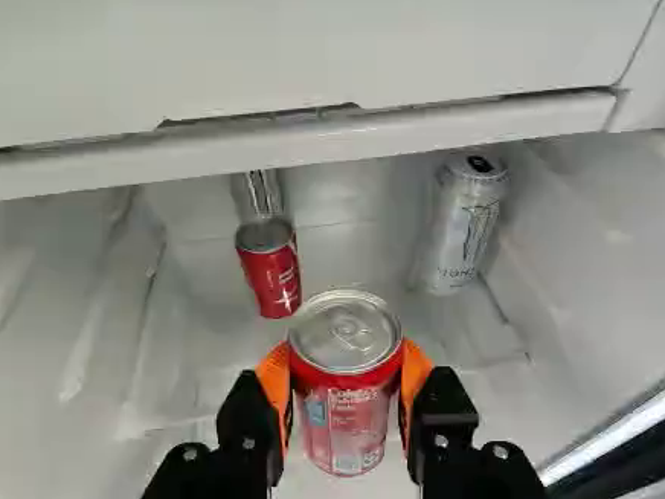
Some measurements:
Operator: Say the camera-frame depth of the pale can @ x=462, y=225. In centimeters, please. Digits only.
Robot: 33.7
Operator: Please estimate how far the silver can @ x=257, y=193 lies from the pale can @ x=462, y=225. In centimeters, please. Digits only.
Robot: 21.0
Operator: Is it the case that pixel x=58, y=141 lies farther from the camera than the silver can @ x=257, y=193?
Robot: No.
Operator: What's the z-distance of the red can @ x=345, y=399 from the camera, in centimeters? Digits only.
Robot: 16.5
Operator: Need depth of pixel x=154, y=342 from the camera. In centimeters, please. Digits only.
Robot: 40.4
